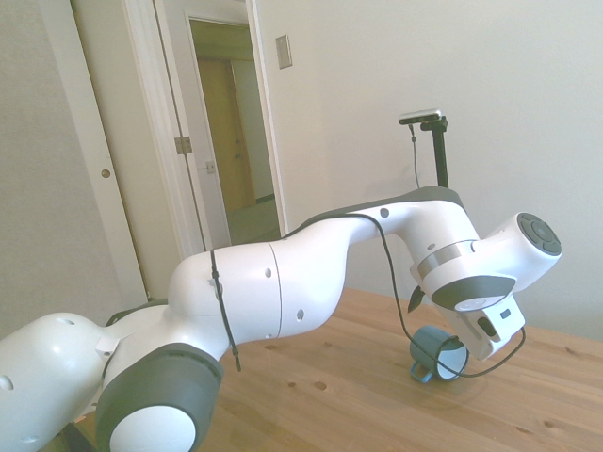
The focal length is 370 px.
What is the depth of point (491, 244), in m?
0.47
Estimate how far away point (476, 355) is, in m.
0.62
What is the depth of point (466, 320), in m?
0.62
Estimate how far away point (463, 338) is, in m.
0.64
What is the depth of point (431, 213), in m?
0.51
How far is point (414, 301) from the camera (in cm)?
73.7
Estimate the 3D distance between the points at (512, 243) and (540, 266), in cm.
4.7
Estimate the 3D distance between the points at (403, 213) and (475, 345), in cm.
27.7
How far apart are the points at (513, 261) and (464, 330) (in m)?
0.21
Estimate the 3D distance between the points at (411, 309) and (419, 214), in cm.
30.6
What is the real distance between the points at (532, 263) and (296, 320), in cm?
30.5
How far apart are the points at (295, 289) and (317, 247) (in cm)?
6.1
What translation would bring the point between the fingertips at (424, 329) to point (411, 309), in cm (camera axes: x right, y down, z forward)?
-2.6, -4.0, 0.0
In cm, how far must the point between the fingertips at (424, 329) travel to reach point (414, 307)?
5.2
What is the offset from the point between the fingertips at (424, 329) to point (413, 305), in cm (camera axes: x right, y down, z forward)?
-2.5, -4.9, -0.9
